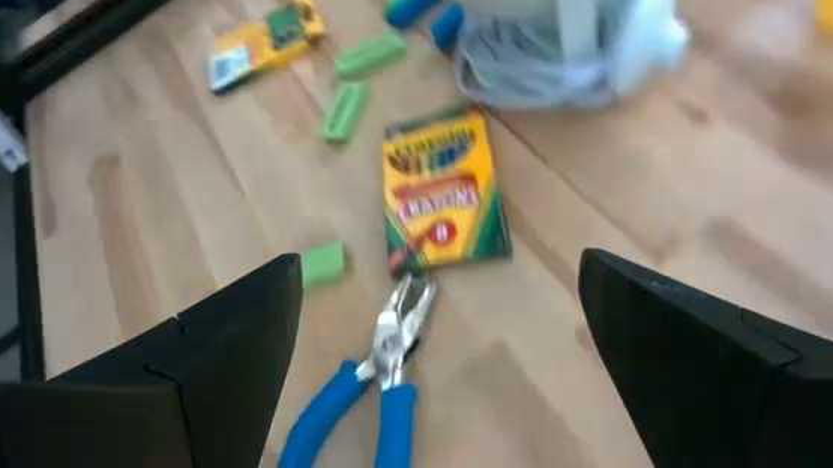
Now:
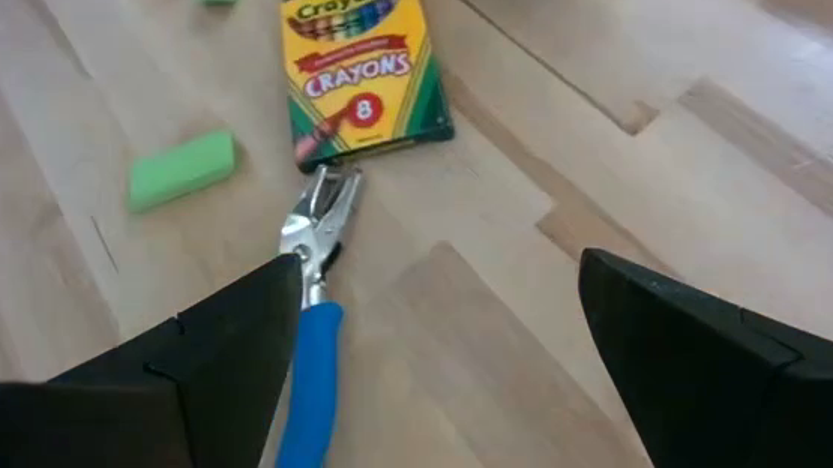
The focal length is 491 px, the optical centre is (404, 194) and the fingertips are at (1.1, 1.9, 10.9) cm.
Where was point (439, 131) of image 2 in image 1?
[499, 254]
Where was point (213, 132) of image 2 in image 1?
[330, 243]
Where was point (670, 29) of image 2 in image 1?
[696, 172]
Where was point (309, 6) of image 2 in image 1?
[404, 147]
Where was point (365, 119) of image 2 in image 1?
[442, 240]
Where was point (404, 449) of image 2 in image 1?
out of view
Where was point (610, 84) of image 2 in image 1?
[642, 218]
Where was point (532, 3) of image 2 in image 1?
[580, 147]
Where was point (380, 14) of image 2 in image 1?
[457, 155]
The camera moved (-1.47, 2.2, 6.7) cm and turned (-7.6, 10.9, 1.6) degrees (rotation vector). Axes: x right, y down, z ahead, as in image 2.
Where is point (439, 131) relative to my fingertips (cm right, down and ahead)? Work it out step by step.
Same point in image 1: (499, 254)
Lens distortion: small
Corrected for the turn = (499, 254) rotated by (7.6, -10.9, -1.6) degrees = (405, 187)
Parallax in y = 187 − 131 = 56 px
Pixels from centre = 187 − 194 = -7 px
Depth = (focal length × move down − pixels from centre × move ahead) ÷ parallax = (491 × 2.2 − (-7) × 6.7) ÷ 56 = (1080.2 − (-46.9)) ÷ 56 = 1127.1 ÷ 56 = 20.1 cm
Right of the camera = (x − centre x) × depth ÷ focal length = (439 − 404) × 20.1 ÷ 491 = 1.4 cm
Down from the camera = (y − centre y) × depth ÷ focal length = (131 − 194) × 20.1 ÷ 491 = -2.6 cm
Offset = (right, down, depth) − fingertips = (1.4, -2.6, 20.1) − (1.1, 1.9, 10.9) = (0.3, -4.5, 9.2) cm
Between the fingers? no
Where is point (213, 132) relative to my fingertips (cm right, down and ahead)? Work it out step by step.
Same point in image 1: (330, 243)
Lens distortion: small
Corrected for the turn = (330, 243) rotated by (7.6, -10.9, -1.6) degrees = (231, 182)
Parallax in y = 182 − 132 = 50 px
Pixels from centre = 182 − 194 = -12 px
Depth = (focal length × move down − pixels from centre × move ahead) ÷ parallax = (491 × 2.2 − (-12) × 6.7) ÷ 50 = (1080.2 − (-80.4)) ÷ 50 = 1160.6 ÷ 50 = 23.2 cm
Right of the camera = (x − centre x) × depth ÷ focal length = (213 − 404) × 23.2 ÷ 491 = -9.0 cm
Down from the camera = (y − centre y) × depth ÷ focal length = (132 − 194) × 23.2 ÷ 491 = -2.9 cm
Offset = (right, down, depth) − fingertips = (-9.0, -2.9, 23.2) − (1.1, 1.9, 10.9) = (-10.1, -4.8, 12.3) cm
Between the fingers? no
